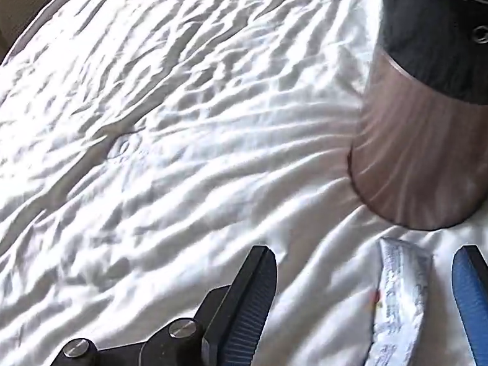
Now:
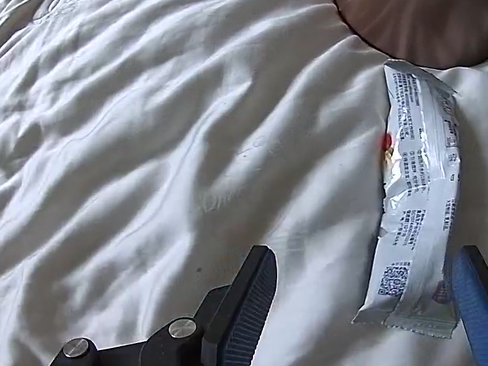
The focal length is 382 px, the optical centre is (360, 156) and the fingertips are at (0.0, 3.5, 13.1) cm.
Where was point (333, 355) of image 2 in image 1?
out of view
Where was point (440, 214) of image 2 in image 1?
[404, 350]
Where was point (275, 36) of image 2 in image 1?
[301, 216]
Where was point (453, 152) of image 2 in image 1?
[419, 308]
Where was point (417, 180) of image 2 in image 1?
[395, 325]
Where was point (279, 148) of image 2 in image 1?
[303, 301]
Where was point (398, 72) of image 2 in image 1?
[389, 245]
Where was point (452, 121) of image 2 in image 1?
[423, 284]
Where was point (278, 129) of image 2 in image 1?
[303, 288]
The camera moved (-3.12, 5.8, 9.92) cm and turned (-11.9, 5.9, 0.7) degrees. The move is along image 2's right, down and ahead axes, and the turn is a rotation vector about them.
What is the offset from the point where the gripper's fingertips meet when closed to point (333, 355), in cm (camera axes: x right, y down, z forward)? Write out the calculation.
In image 1: out of view, so can't triangulate
Depth ~ 15.8 cm
Right of the camera ~ -1.2 cm
Down from the camera ~ 9.1 cm
Offset = (right, down, depth) - fingertips = (-1.2, 9.1, 15.8) - (0.0, 3.5, 13.1) = (-1.2, 5.6, 2.7) cm
Between the fingers? no
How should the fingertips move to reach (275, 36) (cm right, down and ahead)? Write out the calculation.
In image 1: (301, 216)
Lens distortion: too large to triangulate
Depth ~ 22.9 cm
Right of the camera ~ -5.4 cm
Down from the camera ~ -7.6 cm
Offset = (right, down, depth) - fingertips = (-5.4, -7.6, 22.9) - (0.0, 3.5, 13.1) = (-5.4, -11.1, 9.8) cm
Between the fingers? no
